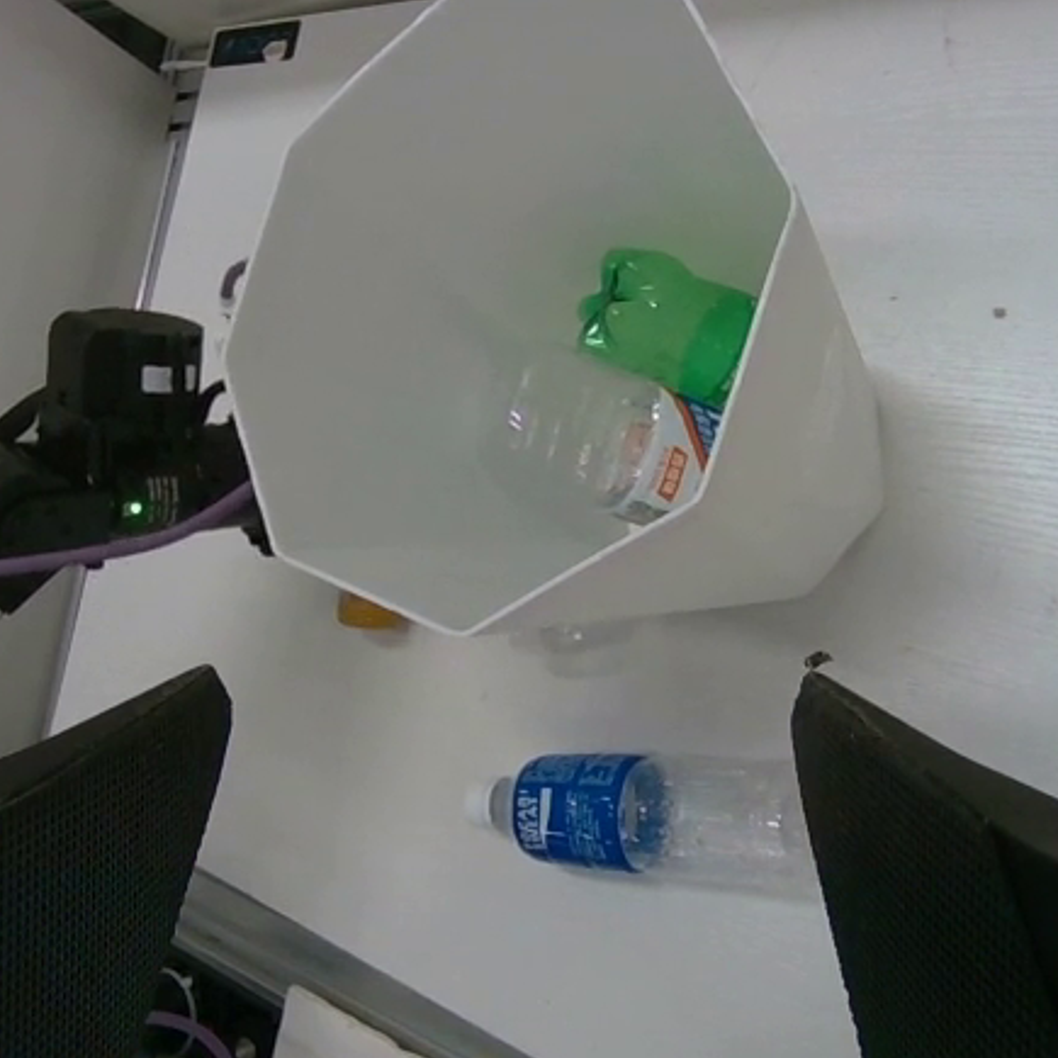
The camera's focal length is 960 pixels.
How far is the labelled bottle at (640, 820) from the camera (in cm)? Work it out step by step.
Actual size ≈ 6.3 cm
Edges: (637, 872), (645, 756)
Size in the image = √((645 − 637)² + (872 − 756)²) = 116 px
Distance = focal length × actual size / size in the image = 960 × 6.3 / 116 = 52.1 cm
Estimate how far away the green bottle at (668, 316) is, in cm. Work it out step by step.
Actual size ≈ 5.4 cm
Edges: (642, 375), (690, 271)
Size in the image = √((690 − 642)² + (375 − 271)²) = 115 px
Distance = focal length × actual size / size in the image = 960 × 5.4 / 115 = 45.1 cm
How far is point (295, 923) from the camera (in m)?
0.70
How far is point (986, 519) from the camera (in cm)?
48.5
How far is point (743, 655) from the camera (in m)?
0.54
